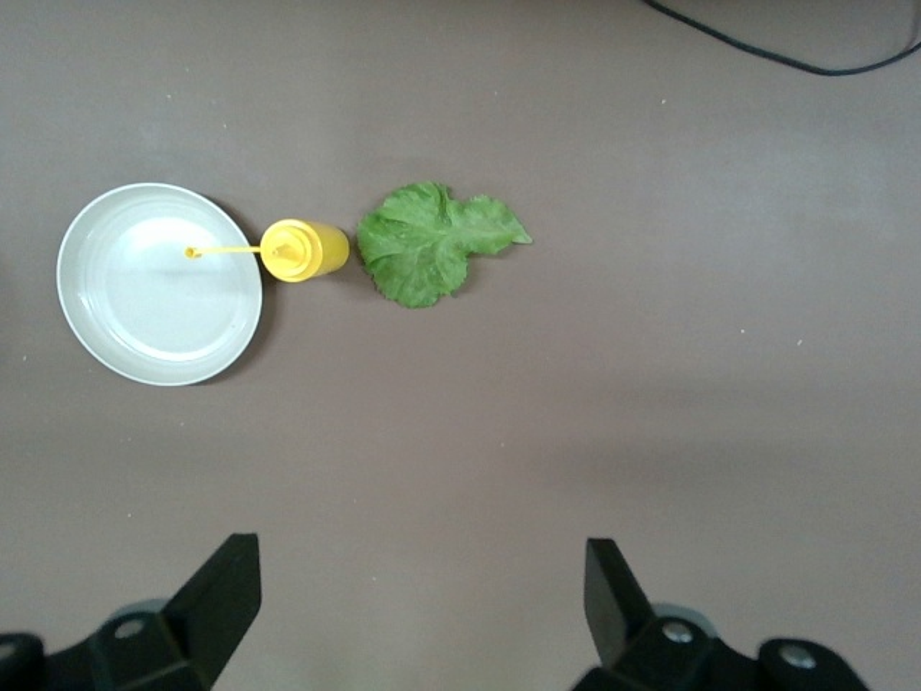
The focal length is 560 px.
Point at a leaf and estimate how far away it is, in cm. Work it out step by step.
Pixel: (418, 241)
Opposite edges: (371, 275), (490, 199)
Size in the image = √((490 - 371)² + (275 - 199)²) = 141 px
Real size ≈ 14.0 cm
Distance from the camera = focal length × real size / size in the image = 560 × 14.0 / 141 = 55.6 cm
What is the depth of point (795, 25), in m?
0.537
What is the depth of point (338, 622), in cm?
63.8
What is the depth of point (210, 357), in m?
0.567
